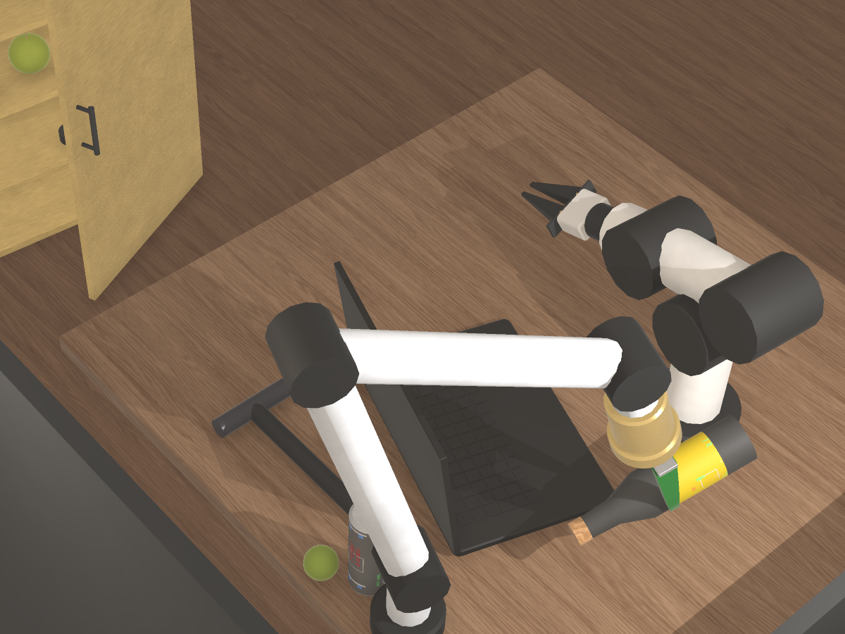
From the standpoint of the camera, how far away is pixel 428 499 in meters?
2.11

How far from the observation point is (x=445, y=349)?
5.386ft

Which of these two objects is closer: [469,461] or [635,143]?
[469,461]

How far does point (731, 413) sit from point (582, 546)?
0.28m

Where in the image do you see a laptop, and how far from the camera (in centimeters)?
(486,449), 218.0 centimeters

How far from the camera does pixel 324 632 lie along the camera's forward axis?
9.431 feet

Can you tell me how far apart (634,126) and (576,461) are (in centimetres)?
174.3

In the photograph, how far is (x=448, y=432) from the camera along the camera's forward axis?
2197 millimetres

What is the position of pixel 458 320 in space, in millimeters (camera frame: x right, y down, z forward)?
(50, 5, 2347)

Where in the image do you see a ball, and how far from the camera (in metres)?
[320,563], 2.022 metres

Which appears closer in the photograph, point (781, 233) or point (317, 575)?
point (317, 575)

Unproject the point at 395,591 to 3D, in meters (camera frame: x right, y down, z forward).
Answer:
(-0.030, 0.303, 1.893)

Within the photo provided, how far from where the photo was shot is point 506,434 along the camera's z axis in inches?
86.58

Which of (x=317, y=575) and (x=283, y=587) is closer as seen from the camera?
(x=317, y=575)

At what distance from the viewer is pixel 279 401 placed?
2221mm

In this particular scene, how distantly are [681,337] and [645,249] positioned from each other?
0.12 meters

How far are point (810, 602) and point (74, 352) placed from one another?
106.8cm

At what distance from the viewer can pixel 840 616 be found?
170.7 centimetres

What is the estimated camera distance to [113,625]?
164.7cm
